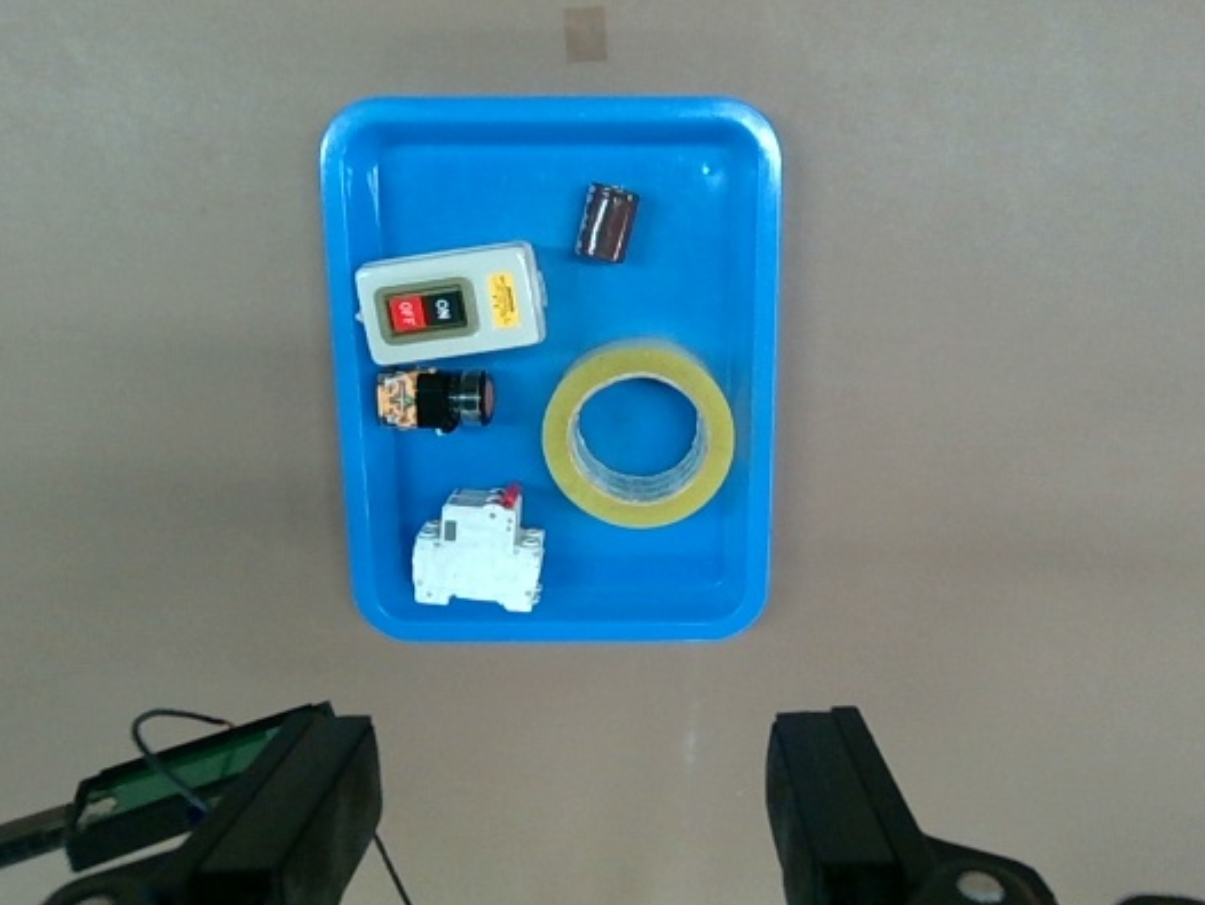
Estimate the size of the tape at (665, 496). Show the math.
True span ≈ 11.1 cm
Edge pixels: (544, 435), (734, 435)
Apparent span = 734 − 544 = 190 px
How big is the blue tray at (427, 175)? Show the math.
True span ≈ 33.1 cm
Edge pixels: (550, 99), (550, 640)
Apparent span = 640 − 99 = 541 px
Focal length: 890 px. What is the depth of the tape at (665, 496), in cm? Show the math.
Distance = focal length × true span / apparent span = 890 × 11.1 / 190 = 52.0 cm
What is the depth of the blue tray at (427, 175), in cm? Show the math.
Distance = focal length × true span / apparent span = 890 × 33.1 / 541 = 54.5 cm
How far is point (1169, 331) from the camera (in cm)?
55.4
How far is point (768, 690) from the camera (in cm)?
61.3
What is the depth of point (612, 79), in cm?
51.8
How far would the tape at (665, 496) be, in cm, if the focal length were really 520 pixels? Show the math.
Distance = focal length × true span / apparent span = 520 × 11.1 / 190 = 30.4 cm
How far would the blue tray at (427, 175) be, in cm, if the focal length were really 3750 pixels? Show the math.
Distance = focal length × true span / apparent span = 3750 × 33.1 / 541 = 229.4 cm
